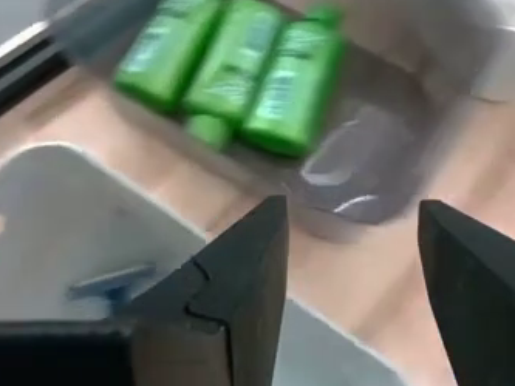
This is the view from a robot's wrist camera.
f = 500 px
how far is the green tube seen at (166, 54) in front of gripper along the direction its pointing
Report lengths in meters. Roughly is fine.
About 0.18 meters along the axis.
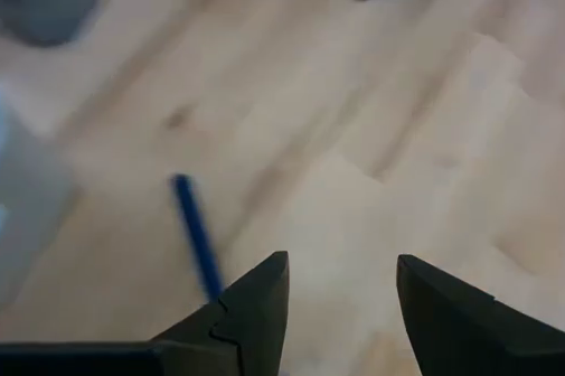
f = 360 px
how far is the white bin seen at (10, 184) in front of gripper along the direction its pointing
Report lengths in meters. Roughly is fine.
About 0.05 meters along the axis.
